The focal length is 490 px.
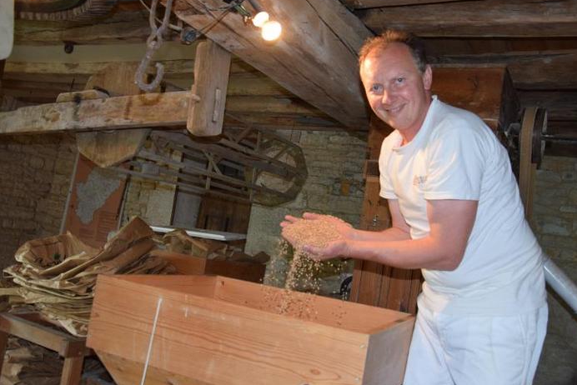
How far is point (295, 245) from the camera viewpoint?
6.43 ft

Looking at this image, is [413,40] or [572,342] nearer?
[413,40]

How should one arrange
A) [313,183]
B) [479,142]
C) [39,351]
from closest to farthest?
1. [479,142]
2. [39,351]
3. [313,183]

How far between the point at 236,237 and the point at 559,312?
3356mm

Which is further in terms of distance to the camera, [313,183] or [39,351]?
[313,183]

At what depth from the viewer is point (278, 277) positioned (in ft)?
19.0

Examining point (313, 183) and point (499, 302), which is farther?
point (313, 183)

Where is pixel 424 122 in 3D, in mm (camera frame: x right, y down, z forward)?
(509, -263, 1829)

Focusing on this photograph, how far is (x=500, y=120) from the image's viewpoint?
8.66ft

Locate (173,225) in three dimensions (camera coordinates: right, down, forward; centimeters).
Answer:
(-160, 46, 687)

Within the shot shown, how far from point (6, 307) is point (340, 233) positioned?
9.02 feet

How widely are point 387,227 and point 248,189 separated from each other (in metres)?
3.09

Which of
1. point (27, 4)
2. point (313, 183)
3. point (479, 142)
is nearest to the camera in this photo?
point (479, 142)

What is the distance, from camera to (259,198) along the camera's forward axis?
6.06 meters

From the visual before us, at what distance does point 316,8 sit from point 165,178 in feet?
9.81

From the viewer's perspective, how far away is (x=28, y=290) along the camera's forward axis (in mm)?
3380

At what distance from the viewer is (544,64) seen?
2.86 metres

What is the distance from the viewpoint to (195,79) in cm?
262

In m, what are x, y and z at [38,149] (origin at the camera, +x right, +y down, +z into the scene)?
(-3.84, -0.66, 7.65)

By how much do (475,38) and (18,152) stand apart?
6.78 metres

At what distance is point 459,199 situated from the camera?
62.0 inches

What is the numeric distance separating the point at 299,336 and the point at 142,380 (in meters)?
0.62

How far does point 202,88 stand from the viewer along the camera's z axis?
103 inches
